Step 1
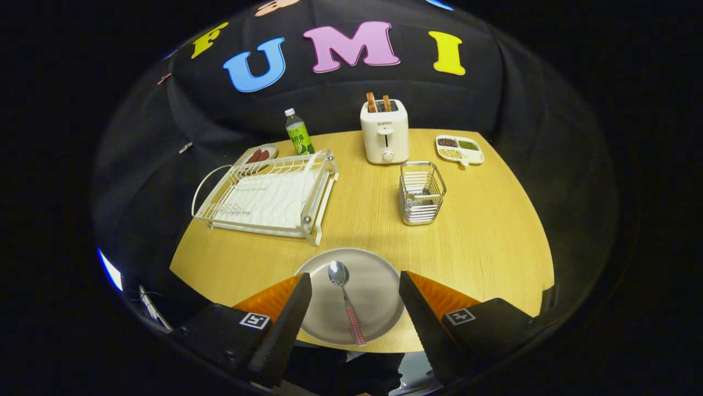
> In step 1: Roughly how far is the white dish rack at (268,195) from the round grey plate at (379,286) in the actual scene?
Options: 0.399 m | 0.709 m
0.399 m
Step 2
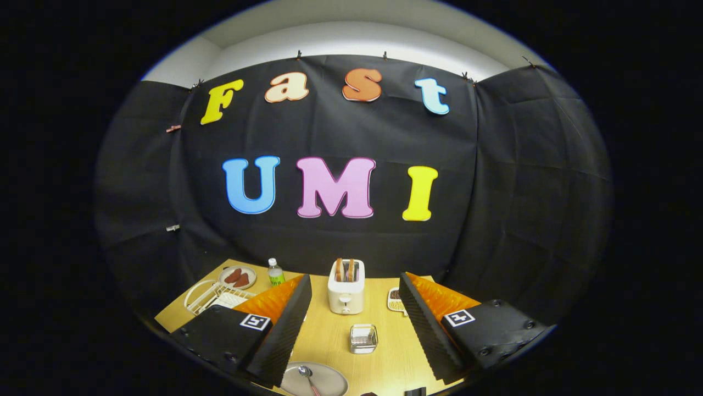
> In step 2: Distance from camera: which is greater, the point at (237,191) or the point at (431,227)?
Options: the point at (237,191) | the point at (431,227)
the point at (431,227)
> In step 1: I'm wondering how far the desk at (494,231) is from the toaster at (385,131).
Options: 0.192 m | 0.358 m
0.358 m
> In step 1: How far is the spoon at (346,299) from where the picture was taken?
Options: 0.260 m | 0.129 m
0.260 m
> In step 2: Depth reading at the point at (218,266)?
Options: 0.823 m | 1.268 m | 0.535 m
0.823 m
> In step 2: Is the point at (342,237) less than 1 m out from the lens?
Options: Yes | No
Yes
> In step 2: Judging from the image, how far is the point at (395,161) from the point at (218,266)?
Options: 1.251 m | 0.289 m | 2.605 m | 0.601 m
1.251 m
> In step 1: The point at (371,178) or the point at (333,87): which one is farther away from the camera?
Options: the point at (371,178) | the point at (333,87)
the point at (333,87)
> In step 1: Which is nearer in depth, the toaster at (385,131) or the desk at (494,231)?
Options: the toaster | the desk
the desk
